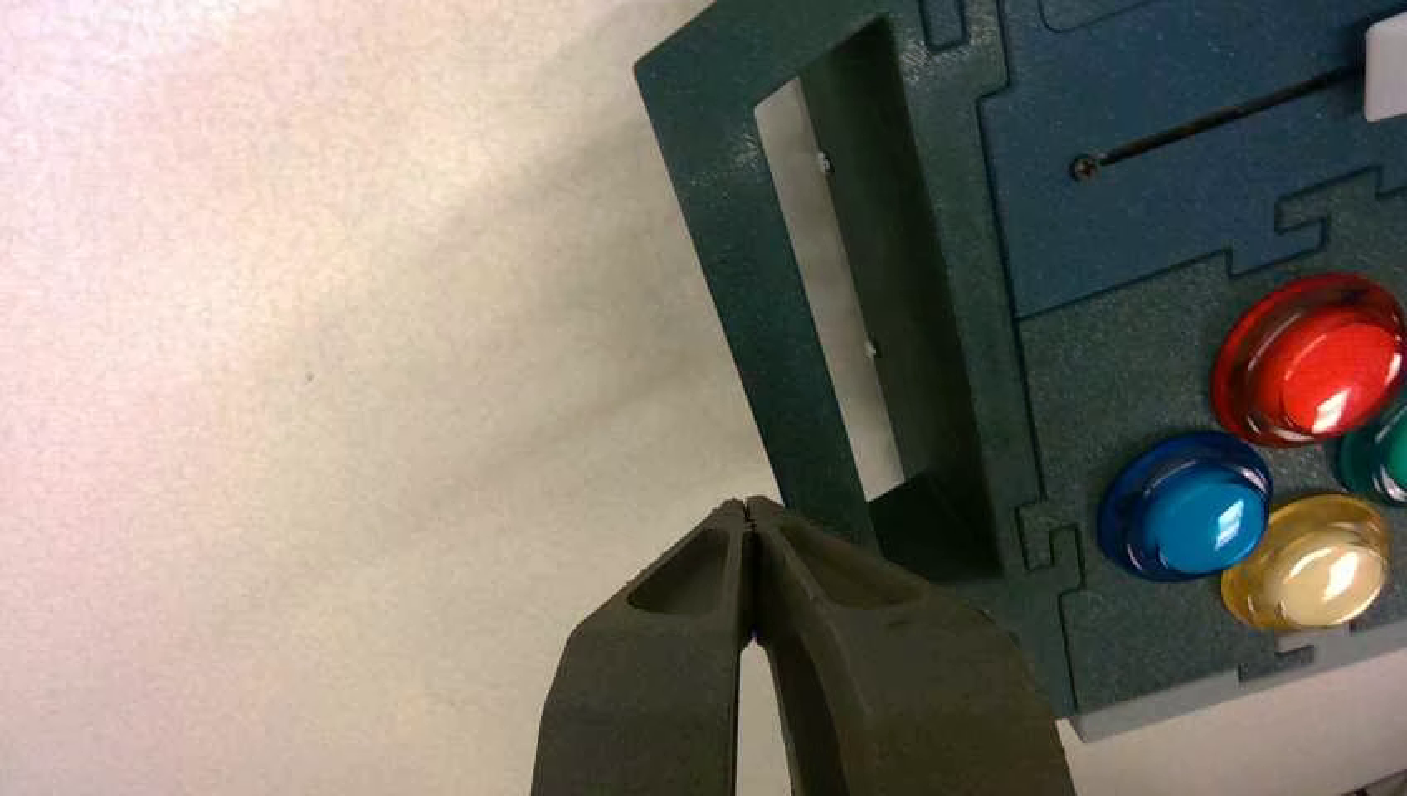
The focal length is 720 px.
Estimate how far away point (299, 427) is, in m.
0.202
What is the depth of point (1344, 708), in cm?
29.6
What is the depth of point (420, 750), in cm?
25.7
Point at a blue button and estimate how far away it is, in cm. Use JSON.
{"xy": [1185, 506], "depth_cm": 12.4}
